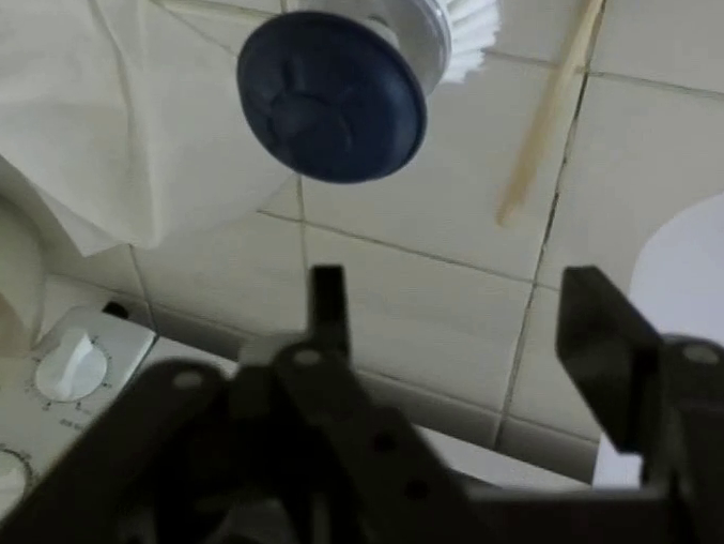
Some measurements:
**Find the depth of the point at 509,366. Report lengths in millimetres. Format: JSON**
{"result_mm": 410}

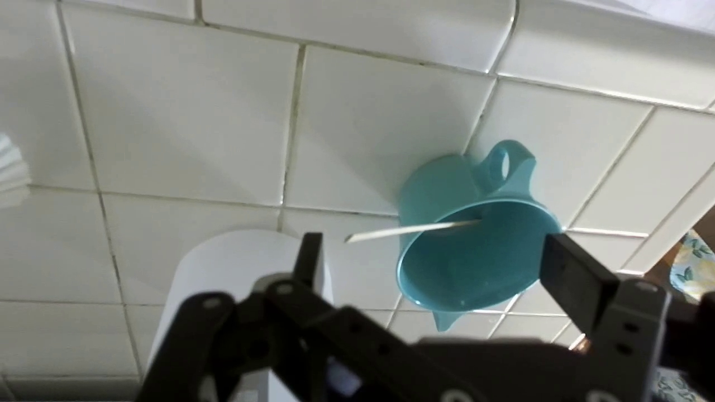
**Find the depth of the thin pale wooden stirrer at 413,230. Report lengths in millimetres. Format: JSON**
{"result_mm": 232}

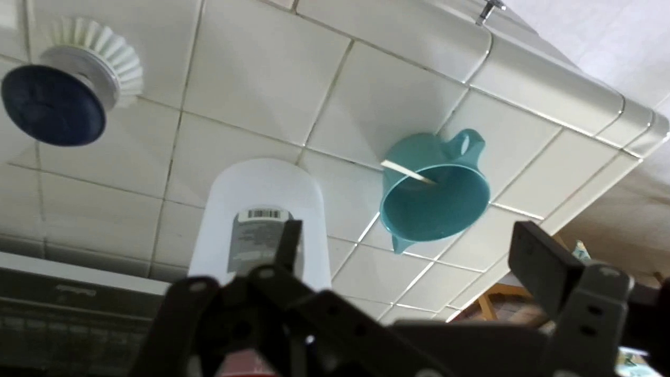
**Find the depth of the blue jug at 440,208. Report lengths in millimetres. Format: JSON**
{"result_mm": 374}

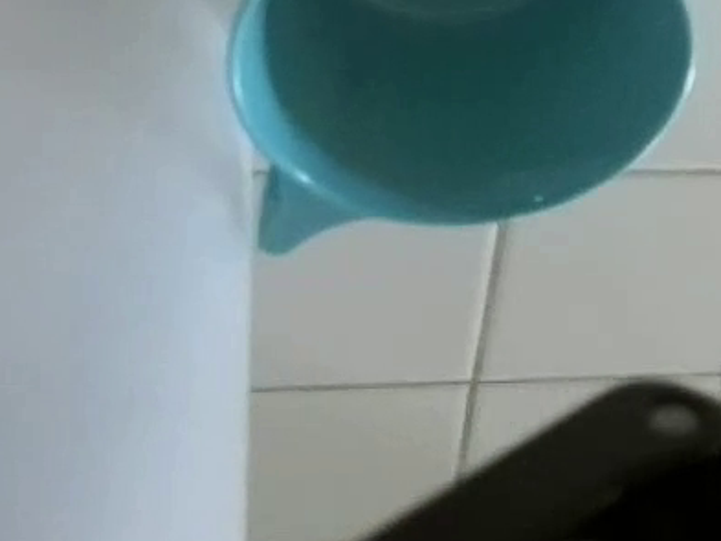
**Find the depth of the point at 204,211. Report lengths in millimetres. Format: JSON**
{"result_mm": 291}

